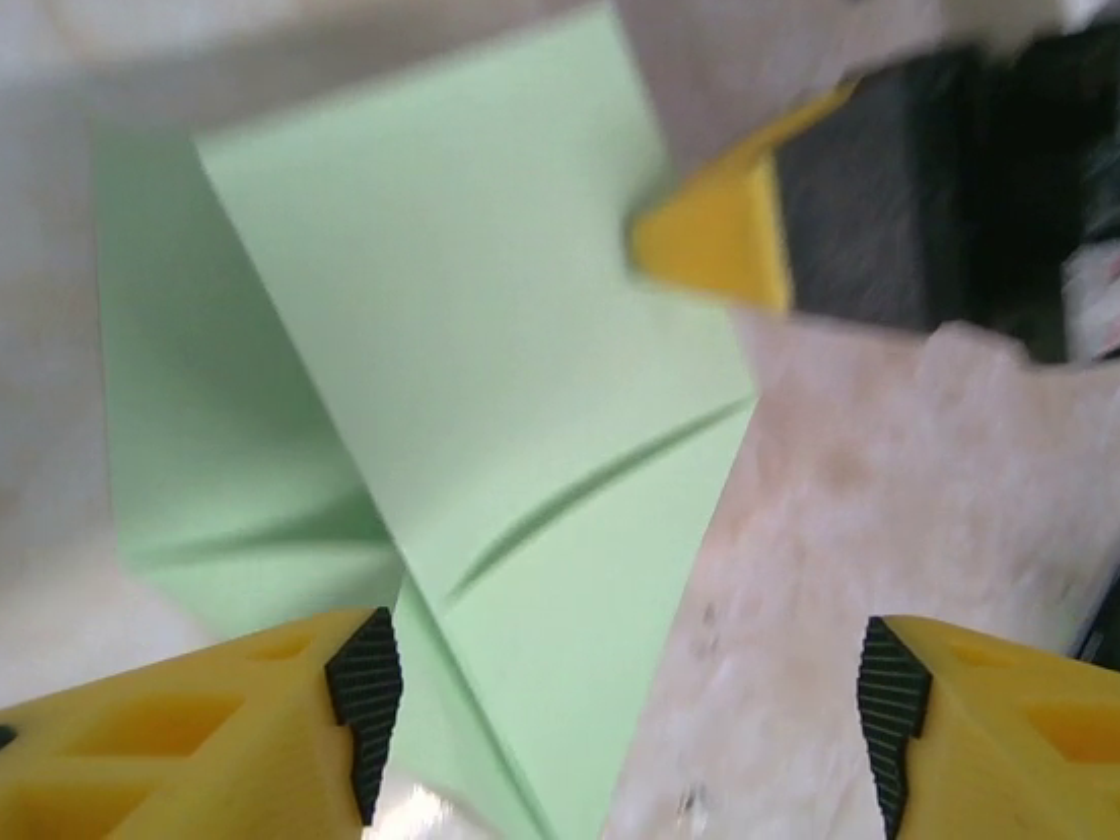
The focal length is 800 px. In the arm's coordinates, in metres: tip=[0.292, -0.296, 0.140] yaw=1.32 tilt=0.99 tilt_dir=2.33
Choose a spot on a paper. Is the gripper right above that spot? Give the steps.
Paper: at (475, 313)
Spot straight below the gripper: (305, 639)
Error right in the picture ≈ 0.007 m
Error up in the picture ≈ 0.064 m
Picture right, in the arm's axes = (cos(yaw), sin(yaw)) = (cos(1.32), sin(1.32)) = (0.248, 0.969)
Picture up, in the arm's axes = (-sin(yaw), cos(yaw)) = (-0.969, 0.248)
Move = error right · picture right + error up · picture up = 0.007 · (0.248, 0.969) + 0.064 · (-0.969, 0.248) = (-0.060, 0.023) m
New position = tip + move = (0.292, -0.296) + (-0.060, 0.023) = (0.232, -0.273) m
Distance to move = √((-0.060)² + 0.023²) = 0.064 m
Lined up (within 0.02 m)? 0.064 ≥ 0.02, so no
